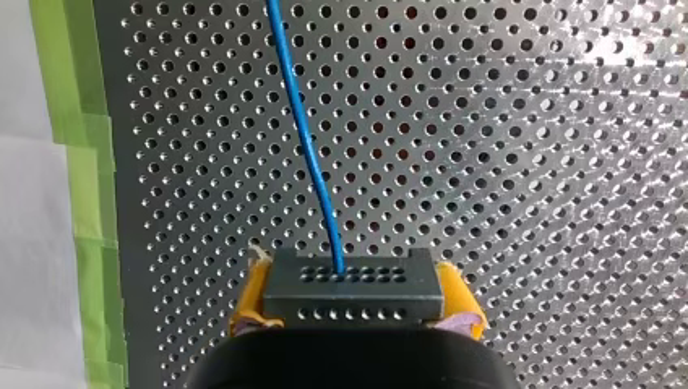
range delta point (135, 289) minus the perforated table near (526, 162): 72 mm
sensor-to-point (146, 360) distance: 461 mm
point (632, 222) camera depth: 370 mm
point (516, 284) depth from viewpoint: 396 mm
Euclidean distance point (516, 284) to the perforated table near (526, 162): 101 mm
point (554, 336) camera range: 407 mm
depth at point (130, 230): 419 mm
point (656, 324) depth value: 397 mm
